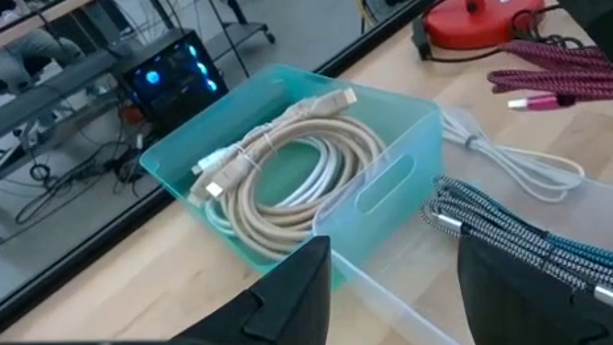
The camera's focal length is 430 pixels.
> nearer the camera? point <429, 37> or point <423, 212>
point <423, 212>
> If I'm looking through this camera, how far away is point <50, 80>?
about 2486 millimeters
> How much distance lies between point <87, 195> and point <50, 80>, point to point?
about 658 millimeters
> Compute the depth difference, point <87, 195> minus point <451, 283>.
about 2293 millimeters
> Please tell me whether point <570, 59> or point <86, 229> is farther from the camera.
point <86, 229>
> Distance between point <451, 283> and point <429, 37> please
about 363 millimeters
